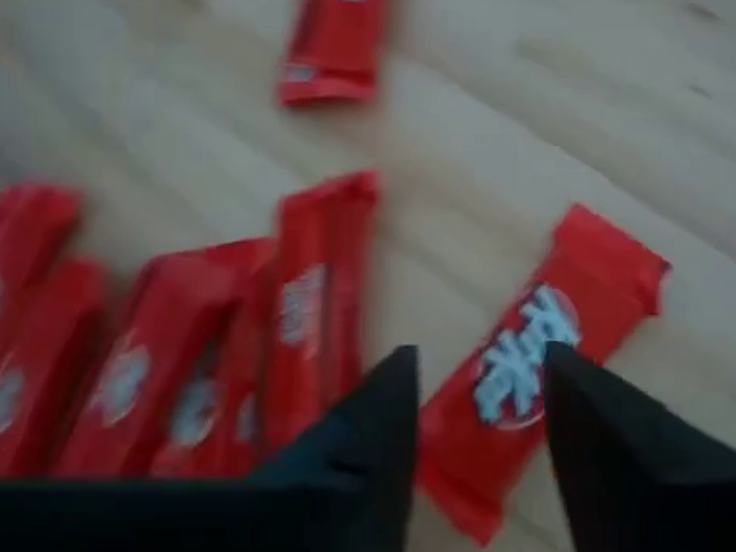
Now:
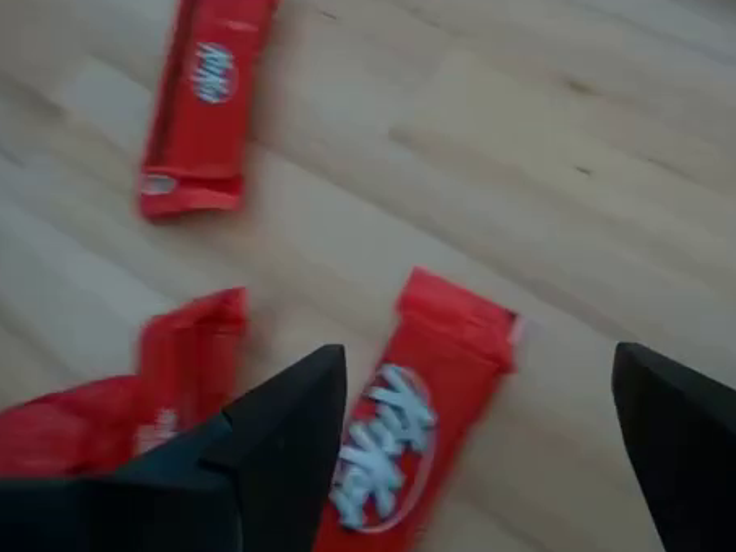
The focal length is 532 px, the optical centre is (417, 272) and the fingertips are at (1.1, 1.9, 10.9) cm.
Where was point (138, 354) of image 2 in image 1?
[277, 224]
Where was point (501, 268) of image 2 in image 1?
[619, 181]
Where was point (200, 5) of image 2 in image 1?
out of view
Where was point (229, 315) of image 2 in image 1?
[362, 194]
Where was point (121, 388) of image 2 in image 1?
[261, 249]
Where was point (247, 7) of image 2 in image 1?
out of view
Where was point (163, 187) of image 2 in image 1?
[303, 75]
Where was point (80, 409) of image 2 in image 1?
[226, 263]
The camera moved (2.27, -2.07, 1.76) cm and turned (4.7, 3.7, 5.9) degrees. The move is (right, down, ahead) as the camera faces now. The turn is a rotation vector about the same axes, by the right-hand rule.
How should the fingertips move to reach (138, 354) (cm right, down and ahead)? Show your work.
Same point in image 1: (277, 224)
Lens distortion: small
Corrected for the turn = (277, 224) rotated by (-4.7, -3.7, -5.9) degrees = (238, 284)
Parallax in x = 238 − 138 = 100 px
Pixels from centre = 238 − 417 = -179 px
Depth = (focal length × move right − pixels from centre × move ahead) / parallax = (532 × 2.27 − (-179) × 1.76) / 100 = (1207.64 − (-315.04)) / 100 = 1522.68 / 100 = 15.2 cm
Right of the camera = (x − centre x) × depth / focal length = (138 − 417) × 15.2 / 532 = -8.0 cm
Down from the camera = (y − centre y) × depth / focal length = (354 − 272) × 15.2 / 532 = 2.3 cm
Offset = (right, down, depth) − fingertips = (-8.0, 2.3, 15.2) − (1.1, 1.9, 10.9) = (-9.1, 0.4, 4.3) cm
Would the fingertips close on that exact spot? no
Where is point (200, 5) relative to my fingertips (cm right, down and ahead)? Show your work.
Same point in image 1: out of view, so can't triangulate
Depth ≈ 17.9 cm
Right of the camera ≈ -7.4 cm
Down from the camera ≈ -9.1 cm
Offset = (right, down, depth) − fingertips = (-7.4, -9.1, 17.9) − (1.1, 1.9, 10.9) = (-8.5, -11.0, 7.0) cm
Would the fingertips close on that exact spot? no
